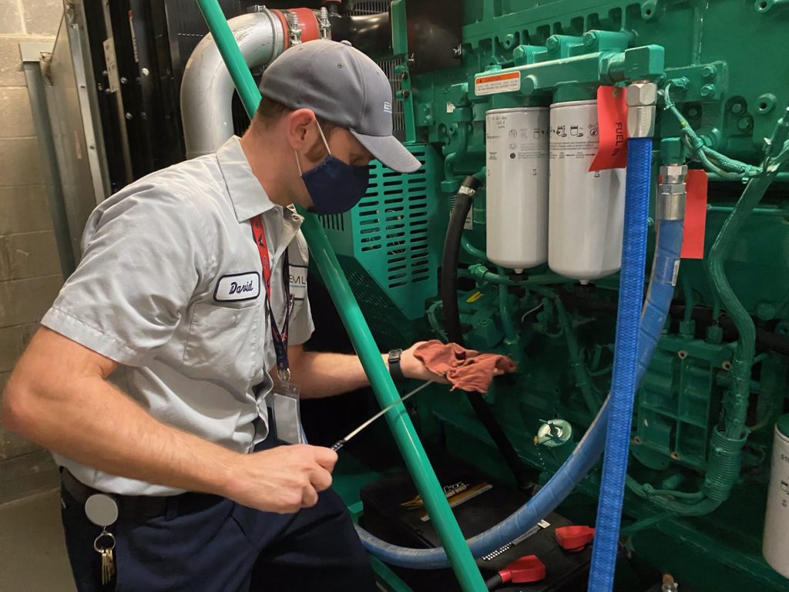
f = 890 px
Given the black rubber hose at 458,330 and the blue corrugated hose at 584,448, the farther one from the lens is the black rubber hose.
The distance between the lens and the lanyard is 4.4 feet.
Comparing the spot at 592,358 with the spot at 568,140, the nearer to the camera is the spot at 568,140.
